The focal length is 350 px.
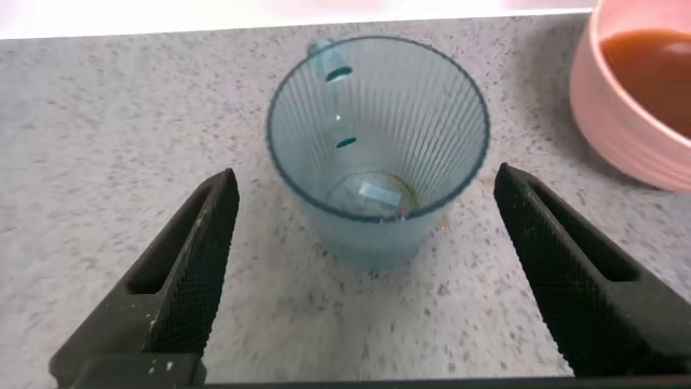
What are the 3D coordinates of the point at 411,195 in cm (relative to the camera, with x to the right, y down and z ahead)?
(4.9, 0.1, 23.3)

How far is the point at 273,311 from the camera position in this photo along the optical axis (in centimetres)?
20.9

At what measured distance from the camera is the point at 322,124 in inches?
6.96

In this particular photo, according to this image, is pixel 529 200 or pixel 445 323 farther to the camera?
pixel 445 323

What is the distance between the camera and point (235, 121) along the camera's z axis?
270 millimetres

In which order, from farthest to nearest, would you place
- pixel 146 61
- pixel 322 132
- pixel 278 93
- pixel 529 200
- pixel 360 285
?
pixel 146 61
pixel 360 285
pixel 322 132
pixel 278 93
pixel 529 200

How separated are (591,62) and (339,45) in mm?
141

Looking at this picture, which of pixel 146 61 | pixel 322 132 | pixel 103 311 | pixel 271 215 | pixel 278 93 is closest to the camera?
pixel 103 311

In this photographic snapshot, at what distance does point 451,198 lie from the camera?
0.116 meters

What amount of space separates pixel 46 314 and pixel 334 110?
0.219 m

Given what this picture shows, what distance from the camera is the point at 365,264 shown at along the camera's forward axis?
0.217 meters

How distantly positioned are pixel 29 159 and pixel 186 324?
0.934 ft

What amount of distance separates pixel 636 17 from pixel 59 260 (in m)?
0.415

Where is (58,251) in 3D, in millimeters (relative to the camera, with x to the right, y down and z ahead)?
(-189, 39, 233)

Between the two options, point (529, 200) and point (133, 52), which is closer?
point (529, 200)

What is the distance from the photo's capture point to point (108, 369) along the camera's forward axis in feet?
0.197

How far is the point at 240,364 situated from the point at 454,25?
306mm

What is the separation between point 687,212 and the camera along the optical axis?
21.9 centimetres

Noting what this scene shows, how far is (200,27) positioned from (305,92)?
0.735 feet

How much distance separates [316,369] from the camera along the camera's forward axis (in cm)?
19.4

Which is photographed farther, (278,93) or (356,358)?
(356,358)

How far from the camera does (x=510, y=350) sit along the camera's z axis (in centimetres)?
19.2

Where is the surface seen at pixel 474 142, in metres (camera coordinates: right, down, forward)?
(0.051, -0.019, 0.131)
